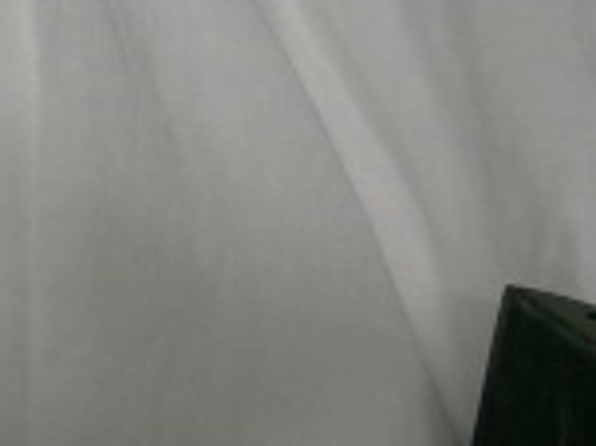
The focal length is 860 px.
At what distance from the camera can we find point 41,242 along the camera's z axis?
12.0cm

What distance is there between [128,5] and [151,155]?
2.8 cm

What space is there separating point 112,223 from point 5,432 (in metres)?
0.03

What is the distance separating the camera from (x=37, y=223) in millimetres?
121

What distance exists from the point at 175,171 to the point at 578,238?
5.8cm

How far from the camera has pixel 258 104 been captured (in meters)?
0.14

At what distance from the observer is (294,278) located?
0.12m

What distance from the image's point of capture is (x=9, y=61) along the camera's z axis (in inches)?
5.18

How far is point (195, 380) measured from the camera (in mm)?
117

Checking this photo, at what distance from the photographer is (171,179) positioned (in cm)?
12.8

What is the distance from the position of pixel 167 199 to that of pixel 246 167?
0.01 metres

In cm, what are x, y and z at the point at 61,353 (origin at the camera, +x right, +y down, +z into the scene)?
(-3.2, 1.8, 11.4)

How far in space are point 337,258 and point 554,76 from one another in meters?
0.05

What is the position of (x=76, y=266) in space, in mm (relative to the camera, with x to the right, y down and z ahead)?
(-31, 6, 119)

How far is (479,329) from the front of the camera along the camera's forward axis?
0.12 meters

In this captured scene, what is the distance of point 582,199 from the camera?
0.14 metres

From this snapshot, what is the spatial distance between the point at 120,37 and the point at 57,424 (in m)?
0.06

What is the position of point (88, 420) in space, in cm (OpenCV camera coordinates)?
(-2.8, 2.7, 11.2)
